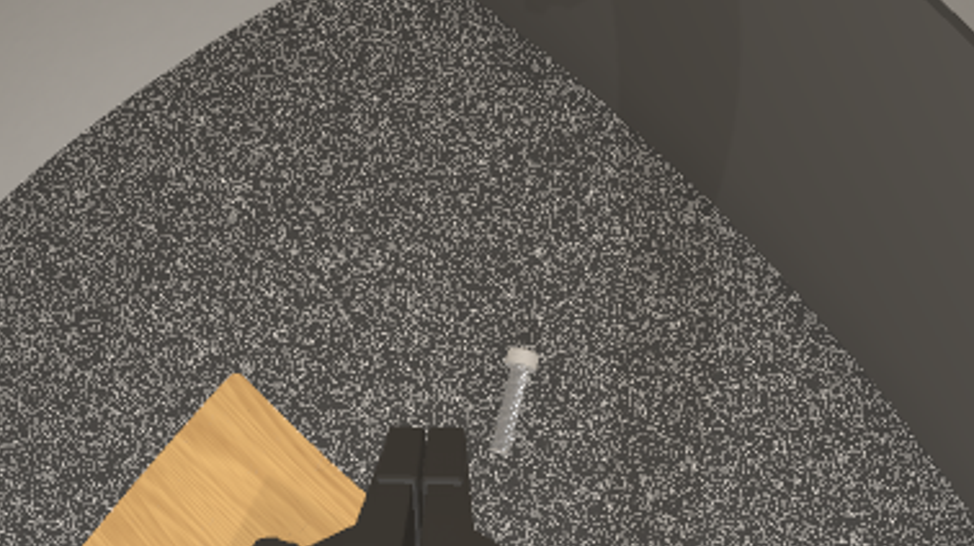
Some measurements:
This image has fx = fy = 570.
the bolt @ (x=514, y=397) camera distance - 42.1 centimeters
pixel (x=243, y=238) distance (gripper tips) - 41.6 centimeters
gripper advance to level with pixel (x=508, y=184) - 41.0 centimeters
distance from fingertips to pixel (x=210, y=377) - 37.7 centimeters
